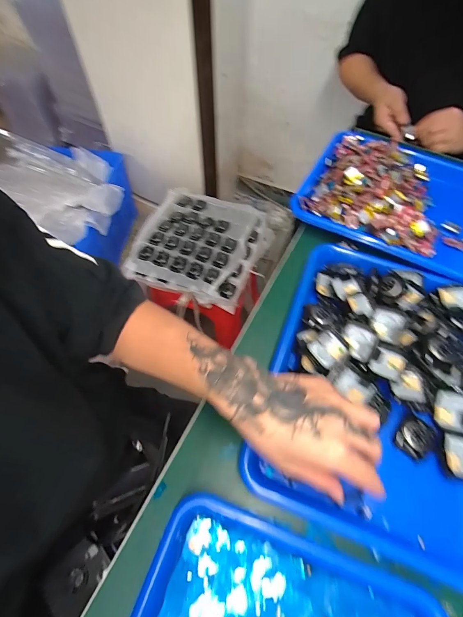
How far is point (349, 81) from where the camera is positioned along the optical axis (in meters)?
0.799

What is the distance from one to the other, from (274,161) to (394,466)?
1534 mm

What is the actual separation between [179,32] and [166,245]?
2.487ft

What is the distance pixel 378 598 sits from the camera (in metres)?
0.266

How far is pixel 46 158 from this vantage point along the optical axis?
105.1 cm

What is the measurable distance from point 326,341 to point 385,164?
335mm

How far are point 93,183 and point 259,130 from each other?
782mm

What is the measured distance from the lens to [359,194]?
0.472 m

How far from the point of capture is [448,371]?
1.134 ft

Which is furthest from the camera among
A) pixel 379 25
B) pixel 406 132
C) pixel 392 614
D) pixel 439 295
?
pixel 379 25

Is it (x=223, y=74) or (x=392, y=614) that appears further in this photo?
(x=223, y=74)

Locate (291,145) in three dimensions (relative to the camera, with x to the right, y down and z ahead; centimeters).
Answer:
(27.5, -75.2, 141.8)

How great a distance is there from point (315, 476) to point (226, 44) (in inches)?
52.64

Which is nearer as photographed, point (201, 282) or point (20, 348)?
point (20, 348)

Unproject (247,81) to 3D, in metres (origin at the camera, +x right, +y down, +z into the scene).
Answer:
(0.063, -0.879, 1.188)

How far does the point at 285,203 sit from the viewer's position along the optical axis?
1.508m

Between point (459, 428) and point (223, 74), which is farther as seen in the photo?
point (223, 74)

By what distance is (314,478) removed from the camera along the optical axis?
26.3 centimetres

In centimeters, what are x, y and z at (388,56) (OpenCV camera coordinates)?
(47.8, -77.0, 93.9)

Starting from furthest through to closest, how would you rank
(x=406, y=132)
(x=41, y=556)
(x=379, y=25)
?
(x=379, y=25)
(x=406, y=132)
(x=41, y=556)

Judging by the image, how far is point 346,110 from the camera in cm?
110.1

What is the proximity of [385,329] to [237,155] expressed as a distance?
4.068ft

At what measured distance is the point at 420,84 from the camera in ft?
3.063
